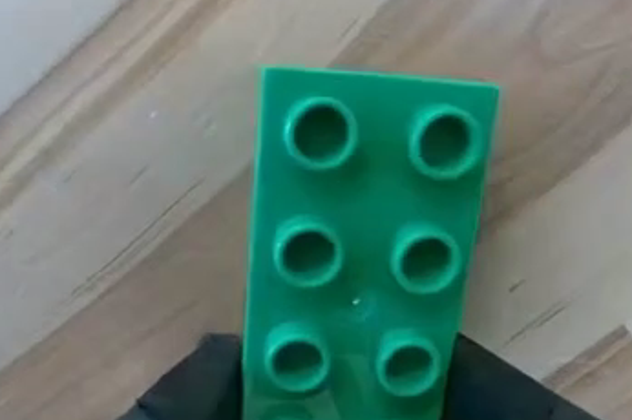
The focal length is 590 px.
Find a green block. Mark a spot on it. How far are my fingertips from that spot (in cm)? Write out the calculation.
Where the fingertips would meet: at (334, 359), depth ≈ 11.0 cm
Green block: at (375, 139), depth ≈ 7.5 cm
Forward = object depth - fingertip depth = 7.5 - 11.0 = -3.5 cm
Right of the fingertips ≈ 0.2 cm
Down from the fingertips ≈ -3.4 cm
Total distance = sqrt(forward^2 + right^2 + down^2) = sqrt((-3.5)^2 + 0.2^2 + (-3.4)^2) = 4.9 cm
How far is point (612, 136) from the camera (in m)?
0.094
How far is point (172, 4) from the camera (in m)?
0.086
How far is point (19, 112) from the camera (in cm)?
9.0
